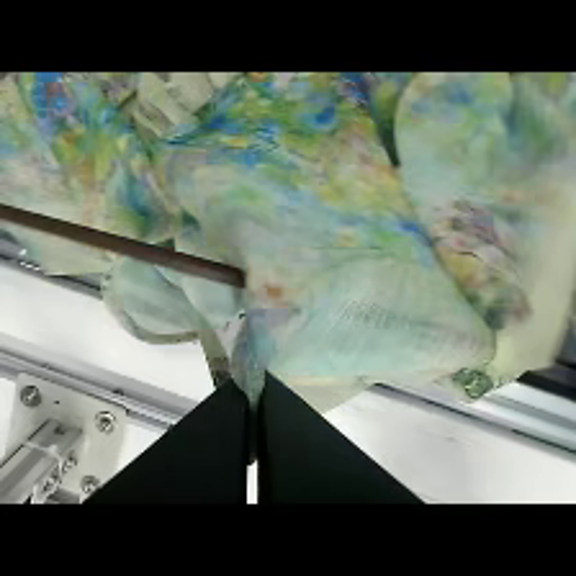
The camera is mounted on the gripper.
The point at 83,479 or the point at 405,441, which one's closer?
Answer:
The point at 405,441, it seems.
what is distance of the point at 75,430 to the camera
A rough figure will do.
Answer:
The depth is 56 centimeters.
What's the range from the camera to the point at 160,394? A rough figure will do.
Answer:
Estimated at 53 centimeters.
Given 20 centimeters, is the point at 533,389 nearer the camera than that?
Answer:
no
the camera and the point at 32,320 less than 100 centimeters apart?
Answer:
yes
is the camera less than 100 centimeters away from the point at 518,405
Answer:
yes
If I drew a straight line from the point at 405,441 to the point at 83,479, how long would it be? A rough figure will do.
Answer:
I'd say 31 centimeters.
